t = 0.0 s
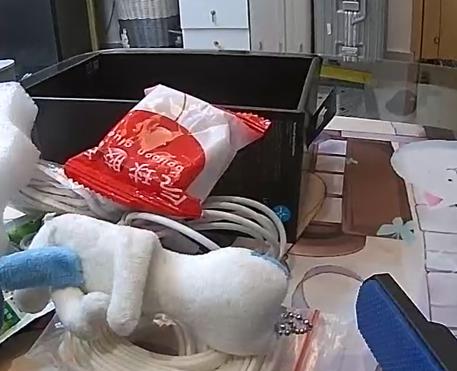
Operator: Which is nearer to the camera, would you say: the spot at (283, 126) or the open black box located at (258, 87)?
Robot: spot at (283, 126)
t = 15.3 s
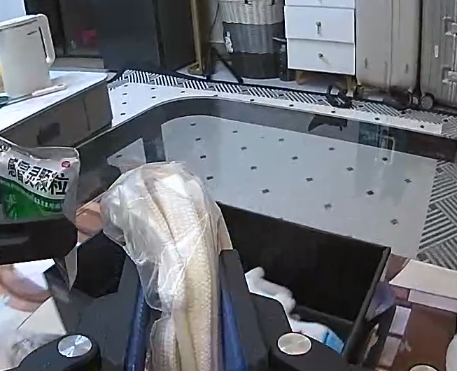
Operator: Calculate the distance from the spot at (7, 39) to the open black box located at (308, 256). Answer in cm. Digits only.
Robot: 111.3
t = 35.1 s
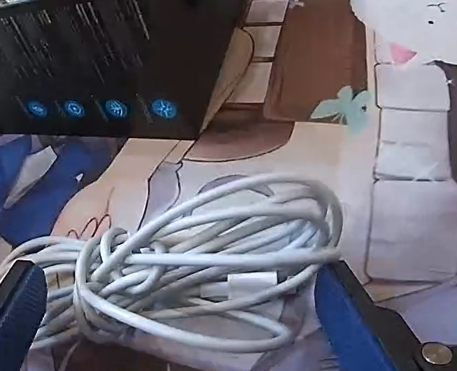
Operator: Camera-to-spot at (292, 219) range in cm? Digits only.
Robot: 13.1
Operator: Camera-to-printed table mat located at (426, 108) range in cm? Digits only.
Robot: 16.6
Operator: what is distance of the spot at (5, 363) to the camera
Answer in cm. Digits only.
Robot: 8.1
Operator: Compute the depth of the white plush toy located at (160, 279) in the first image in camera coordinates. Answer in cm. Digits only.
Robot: 13.4
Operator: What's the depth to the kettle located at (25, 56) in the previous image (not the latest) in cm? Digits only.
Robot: 108.4
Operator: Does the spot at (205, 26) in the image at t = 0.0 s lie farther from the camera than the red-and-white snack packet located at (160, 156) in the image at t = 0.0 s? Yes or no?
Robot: Yes
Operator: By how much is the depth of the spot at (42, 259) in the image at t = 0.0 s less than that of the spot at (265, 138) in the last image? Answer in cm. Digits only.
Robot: 3.9
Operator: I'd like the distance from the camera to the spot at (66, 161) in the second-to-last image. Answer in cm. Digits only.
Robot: 18.0
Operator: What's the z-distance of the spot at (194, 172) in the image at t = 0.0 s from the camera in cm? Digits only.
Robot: 17.0
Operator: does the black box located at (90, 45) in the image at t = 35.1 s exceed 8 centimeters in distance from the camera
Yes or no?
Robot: Yes
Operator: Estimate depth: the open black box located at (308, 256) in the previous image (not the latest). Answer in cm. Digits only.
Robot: 27.9
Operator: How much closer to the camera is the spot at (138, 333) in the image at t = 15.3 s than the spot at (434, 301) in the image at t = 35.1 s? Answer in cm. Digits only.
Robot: 3.0
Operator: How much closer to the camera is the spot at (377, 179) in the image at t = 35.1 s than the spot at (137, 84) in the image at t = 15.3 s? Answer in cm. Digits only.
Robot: 215.6
